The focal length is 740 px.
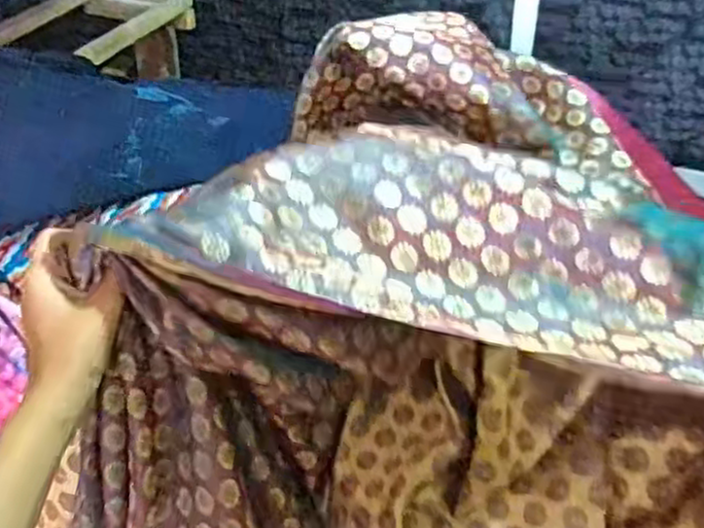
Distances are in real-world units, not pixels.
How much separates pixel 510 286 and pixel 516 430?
136 mm

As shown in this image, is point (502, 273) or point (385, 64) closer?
point (502, 273)

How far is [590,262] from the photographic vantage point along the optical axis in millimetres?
477

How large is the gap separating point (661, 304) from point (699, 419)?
9.1cm

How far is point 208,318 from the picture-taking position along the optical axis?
16.87 inches

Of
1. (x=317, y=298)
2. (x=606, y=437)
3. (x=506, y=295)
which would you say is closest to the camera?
(x=317, y=298)

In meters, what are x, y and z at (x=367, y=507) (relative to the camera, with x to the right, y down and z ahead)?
(0.006, 0.160, 0.526)

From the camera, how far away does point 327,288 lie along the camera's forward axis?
42.8 centimetres

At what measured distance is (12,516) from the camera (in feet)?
1.24

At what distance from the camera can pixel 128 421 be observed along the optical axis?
0.45 meters

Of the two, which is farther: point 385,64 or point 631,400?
point 385,64

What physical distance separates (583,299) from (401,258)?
0.354 feet

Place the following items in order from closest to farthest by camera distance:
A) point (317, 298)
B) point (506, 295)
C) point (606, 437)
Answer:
point (317, 298) < point (506, 295) < point (606, 437)

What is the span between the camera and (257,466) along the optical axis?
0.53 metres

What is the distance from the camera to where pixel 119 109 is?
2.032ft

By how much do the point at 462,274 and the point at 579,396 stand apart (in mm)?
146

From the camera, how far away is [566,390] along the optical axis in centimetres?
55.8

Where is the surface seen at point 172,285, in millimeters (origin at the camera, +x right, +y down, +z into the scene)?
(-104, 12, 419)

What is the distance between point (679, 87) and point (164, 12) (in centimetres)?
69.4

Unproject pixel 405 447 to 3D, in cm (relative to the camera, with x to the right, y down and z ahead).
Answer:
(3.4, 12.7, 55.8)

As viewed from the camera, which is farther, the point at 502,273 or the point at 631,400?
the point at 631,400

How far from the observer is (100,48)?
888 millimetres

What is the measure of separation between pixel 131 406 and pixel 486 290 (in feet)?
0.74
